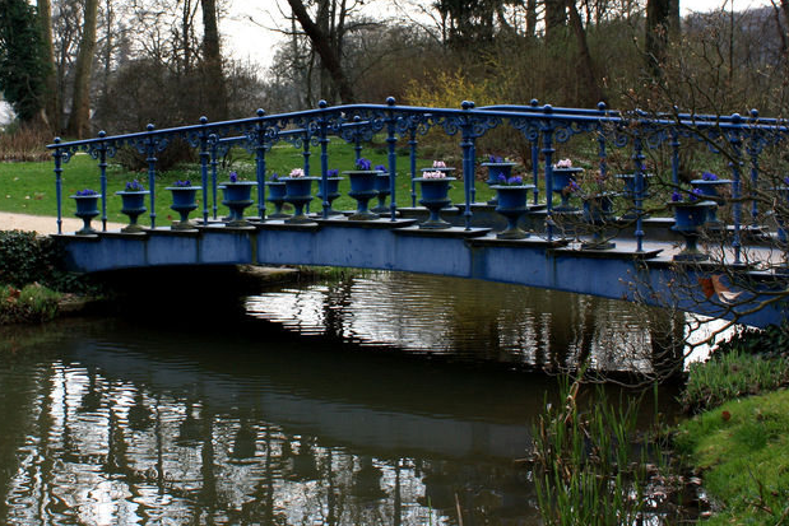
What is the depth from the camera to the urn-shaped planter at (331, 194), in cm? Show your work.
Edge pixels: (331, 169), (327, 214)
Actual size across the line of sight ~ 46.0 cm
Size in pixels = sqrt((331 - 327)**2 + (214 - 169)**2) = 45 px
Focal length ~ 930 px
Depth = focal length * actual size / size in pixels = 930 * 46.0 / 45 = 950.7 cm
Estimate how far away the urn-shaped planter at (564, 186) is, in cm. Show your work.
Edge pixels: (567, 166), (567, 211)
Actual size across the line of sight ~ 38.9 cm
Size in pixels = 211 - 166 = 45 px
Depth = focal length * actual size / size in pixels = 930 * 38.9 / 45 = 803.9 cm
